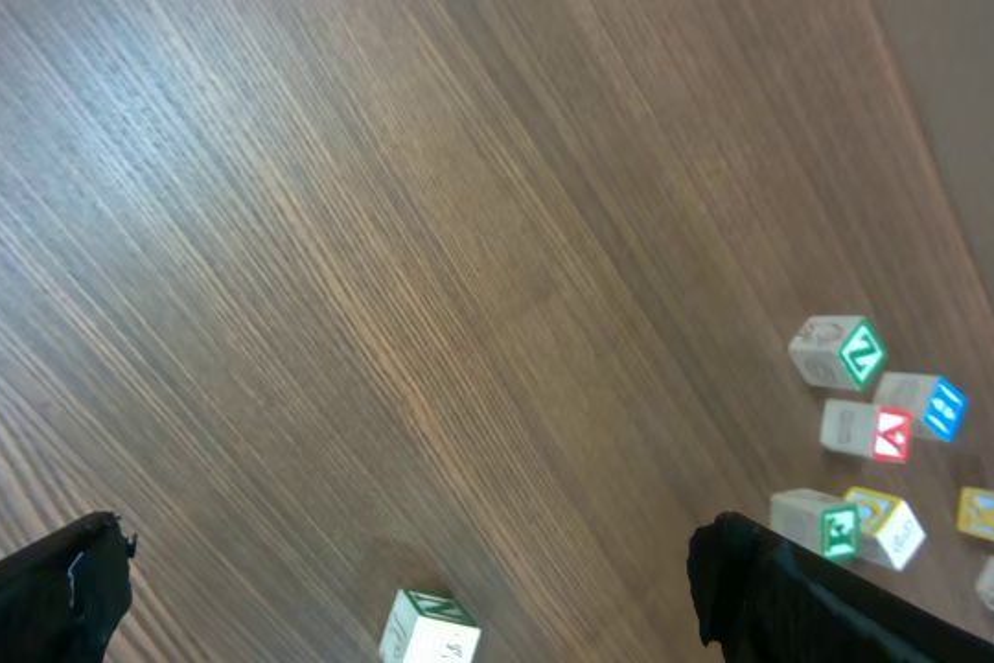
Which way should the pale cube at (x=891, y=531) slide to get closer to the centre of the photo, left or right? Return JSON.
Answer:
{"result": "left"}
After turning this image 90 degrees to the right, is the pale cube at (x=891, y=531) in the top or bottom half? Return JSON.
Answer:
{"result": "bottom"}
